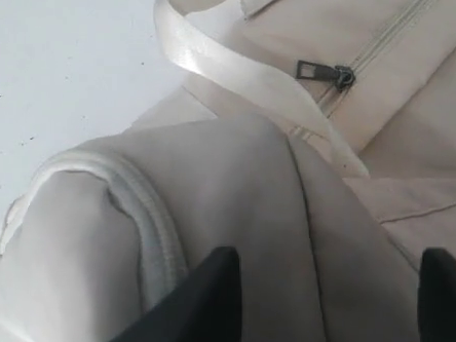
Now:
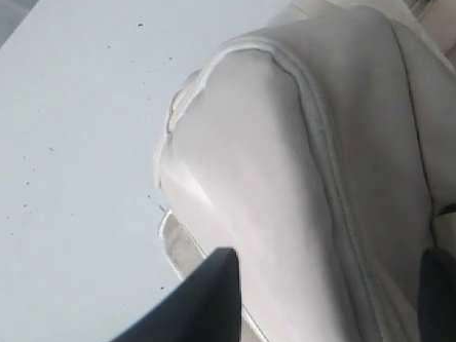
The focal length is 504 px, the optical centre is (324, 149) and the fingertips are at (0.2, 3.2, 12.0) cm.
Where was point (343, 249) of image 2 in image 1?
out of view
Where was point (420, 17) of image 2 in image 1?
[330, 112]
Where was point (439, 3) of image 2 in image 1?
[351, 96]
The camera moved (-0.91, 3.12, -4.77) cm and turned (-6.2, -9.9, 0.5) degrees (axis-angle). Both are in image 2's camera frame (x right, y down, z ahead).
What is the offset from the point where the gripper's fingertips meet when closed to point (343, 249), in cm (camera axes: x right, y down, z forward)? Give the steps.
Match in image 1: out of view, so can't triangulate
Estimated depth ≈ 15.5 cm
Right of the camera = (x − centre x) × depth / focal length = (343 − 324) × 15.5 / 504 = 0.6 cm
Down from the camera = (y − centre y) × depth / focal length = (249 − 149) × 15.5 / 504 = 3.1 cm
Offset = (right, down, depth) − fingertips = (0.6, 3.1, 15.5) − (0.2, 3.2, 12.0) = (0.4, -0.1, 3.5) cm
Between the fingers? no
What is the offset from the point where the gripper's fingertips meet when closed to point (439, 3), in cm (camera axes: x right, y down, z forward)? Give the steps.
Match in image 1: (351, 96)
Lens distortion: small
With the camera's turn undone = (351, 96) rotated by (6.2, 9.9, -0.5) degrees = (441, 37)
Shift in y = 37 − 3 = 34 px
Pixels from centre = 37 − 149 = -112 px
Depth = (focal length × move down − pixels from centre × move ahead) / shift = (504 × 3.12 − (-112) × (-4.77)) / 34 = (1572.48 − 534.24) / 34 = 1038.24 / 34 = 30.5 cm
Right of the camera = (x − centre x) × depth / focal length = (439 − 324) × 30.5 / 504 = 7.0 cm
Down from the camera = (y − centre y) × depth / focal length = (3 − 149) × 30.5 / 504 = -8.8 cm
Offset = (right, down, depth) − fingertips = (7.0, -8.8, 30.5) − (0.2, 3.2, 12.0) = (6.8, -12.0, 18.5) cm
Between the fingers? no
